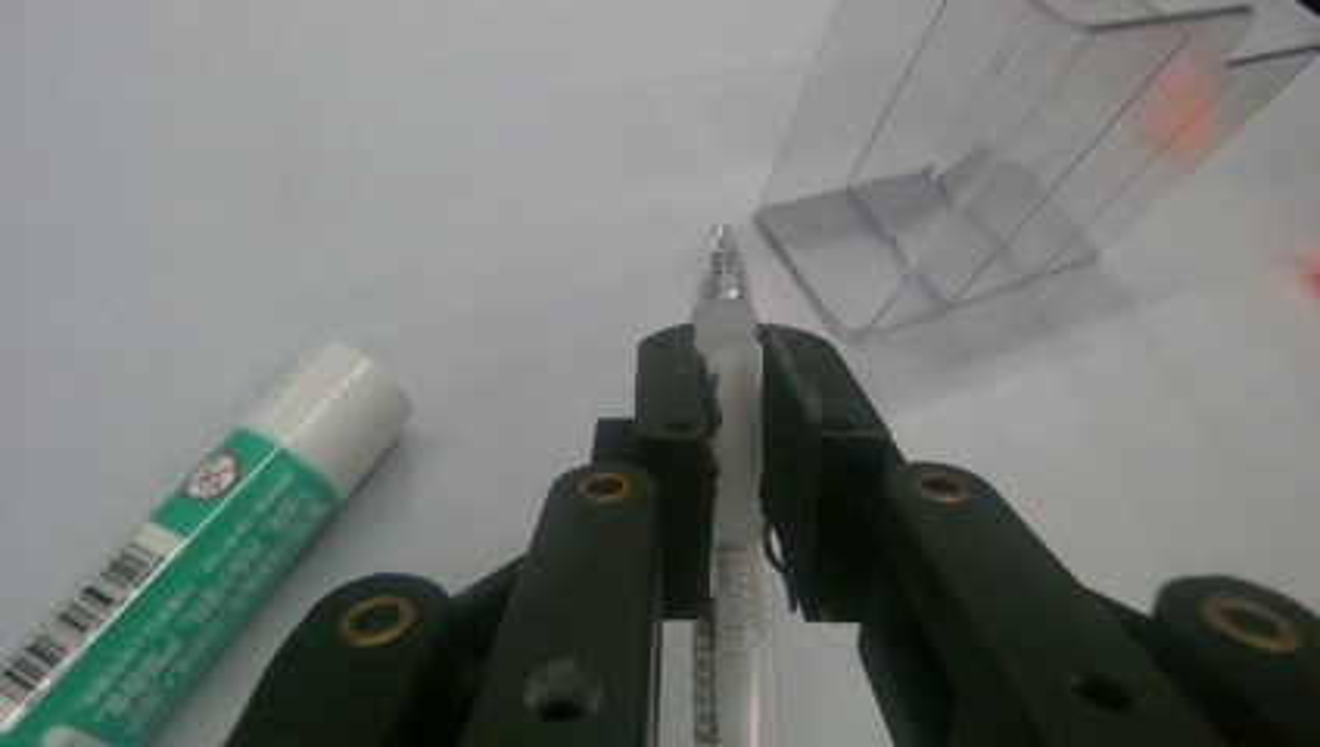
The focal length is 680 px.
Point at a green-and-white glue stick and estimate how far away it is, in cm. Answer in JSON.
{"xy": [104, 670], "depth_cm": 10.6}
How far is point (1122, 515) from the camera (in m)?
0.189
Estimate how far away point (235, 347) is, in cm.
16.8
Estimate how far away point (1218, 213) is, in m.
0.285
